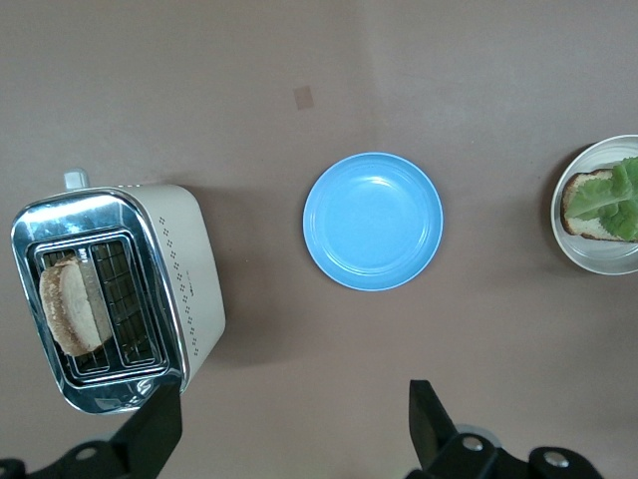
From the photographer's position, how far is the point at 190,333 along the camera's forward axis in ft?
1.47

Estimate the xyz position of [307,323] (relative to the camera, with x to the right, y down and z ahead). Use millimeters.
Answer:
(-23, 125, 603)

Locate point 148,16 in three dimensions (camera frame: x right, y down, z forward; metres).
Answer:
(-0.241, -0.314, 0.529)

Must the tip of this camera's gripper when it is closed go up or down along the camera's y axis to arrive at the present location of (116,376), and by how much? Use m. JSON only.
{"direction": "down", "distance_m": 0.086}

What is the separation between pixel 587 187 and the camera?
0.53 metres

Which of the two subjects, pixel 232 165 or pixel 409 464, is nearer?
pixel 232 165

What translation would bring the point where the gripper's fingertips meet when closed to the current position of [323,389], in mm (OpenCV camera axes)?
(13, 173, 459)

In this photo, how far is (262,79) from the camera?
1.777 ft

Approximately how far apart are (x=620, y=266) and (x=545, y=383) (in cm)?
21.3

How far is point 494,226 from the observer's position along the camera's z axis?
0.57m

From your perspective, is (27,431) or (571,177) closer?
(571,177)

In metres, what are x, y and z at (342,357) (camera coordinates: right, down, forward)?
(0.032, 0.181, 0.613)

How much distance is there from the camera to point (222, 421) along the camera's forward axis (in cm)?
63.5

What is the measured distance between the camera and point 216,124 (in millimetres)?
553

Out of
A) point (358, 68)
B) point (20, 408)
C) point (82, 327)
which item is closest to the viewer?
point (82, 327)

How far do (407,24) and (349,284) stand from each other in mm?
373

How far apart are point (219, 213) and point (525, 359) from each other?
530 millimetres

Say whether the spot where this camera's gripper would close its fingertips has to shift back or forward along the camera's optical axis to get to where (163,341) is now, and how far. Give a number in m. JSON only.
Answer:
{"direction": "forward", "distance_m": 0.257}

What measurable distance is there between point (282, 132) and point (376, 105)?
0.454 feet

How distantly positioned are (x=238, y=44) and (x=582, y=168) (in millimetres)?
520

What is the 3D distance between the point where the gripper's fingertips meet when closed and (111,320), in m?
0.34

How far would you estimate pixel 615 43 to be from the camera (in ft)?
1.74

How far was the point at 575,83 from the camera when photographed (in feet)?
1.77

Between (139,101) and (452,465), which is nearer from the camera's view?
(452,465)

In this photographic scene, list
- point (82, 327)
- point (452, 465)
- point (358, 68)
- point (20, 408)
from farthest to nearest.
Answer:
point (20, 408), point (358, 68), point (82, 327), point (452, 465)

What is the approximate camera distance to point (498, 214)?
22.47 inches

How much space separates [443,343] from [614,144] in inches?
14.85
